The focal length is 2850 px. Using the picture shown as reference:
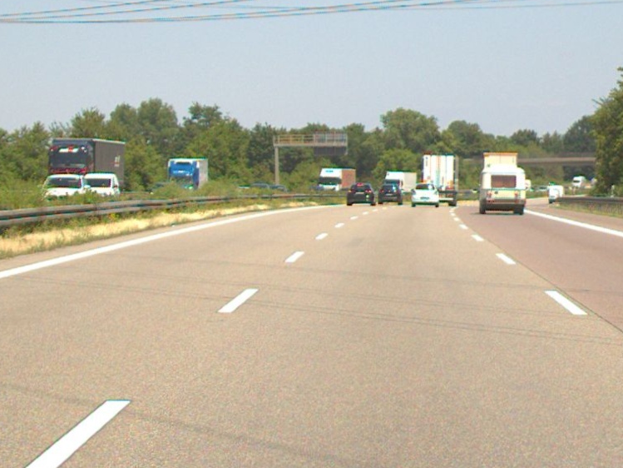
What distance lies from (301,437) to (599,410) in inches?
109

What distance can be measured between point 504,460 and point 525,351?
31.1 ft

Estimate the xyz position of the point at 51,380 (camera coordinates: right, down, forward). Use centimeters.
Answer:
(-186, 104, 2047)

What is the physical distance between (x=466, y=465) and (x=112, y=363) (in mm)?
8136

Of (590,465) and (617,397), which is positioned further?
(617,397)

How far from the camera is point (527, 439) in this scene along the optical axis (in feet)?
54.2

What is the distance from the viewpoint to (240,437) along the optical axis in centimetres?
1661

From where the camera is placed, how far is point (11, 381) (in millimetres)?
20421

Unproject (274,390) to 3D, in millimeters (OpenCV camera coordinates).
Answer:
(-255, 1076, 19827)

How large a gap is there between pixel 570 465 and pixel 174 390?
5152 mm

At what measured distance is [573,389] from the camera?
2014 cm

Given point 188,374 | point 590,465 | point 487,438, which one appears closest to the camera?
point 590,465

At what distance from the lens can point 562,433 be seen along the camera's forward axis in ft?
55.5

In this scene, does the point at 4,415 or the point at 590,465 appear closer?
the point at 590,465

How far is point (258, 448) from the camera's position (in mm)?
15880

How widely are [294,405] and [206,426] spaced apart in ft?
5.53

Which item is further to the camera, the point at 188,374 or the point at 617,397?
the point at 188,374

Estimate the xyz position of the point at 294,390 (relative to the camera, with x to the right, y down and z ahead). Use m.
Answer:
(-0.12, 1.08, 19.86)

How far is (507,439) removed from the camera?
1660cm

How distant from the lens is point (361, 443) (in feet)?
52.6

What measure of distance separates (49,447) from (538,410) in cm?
398

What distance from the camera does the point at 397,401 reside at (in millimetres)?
19204

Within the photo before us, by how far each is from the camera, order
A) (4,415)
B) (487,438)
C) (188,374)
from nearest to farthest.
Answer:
(487,438)
(4,415)
(188,374)
